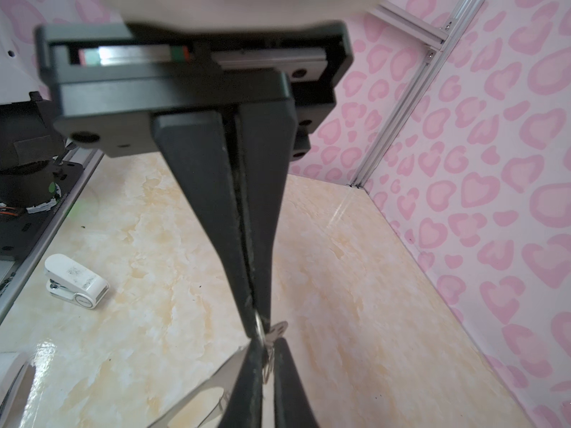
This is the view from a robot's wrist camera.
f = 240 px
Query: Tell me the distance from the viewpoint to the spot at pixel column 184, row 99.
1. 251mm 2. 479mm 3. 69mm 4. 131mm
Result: 3. 69mm
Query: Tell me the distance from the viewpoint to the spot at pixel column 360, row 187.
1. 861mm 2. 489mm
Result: 1. 861mm
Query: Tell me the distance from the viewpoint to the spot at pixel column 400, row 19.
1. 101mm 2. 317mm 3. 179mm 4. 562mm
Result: 4. 562mm
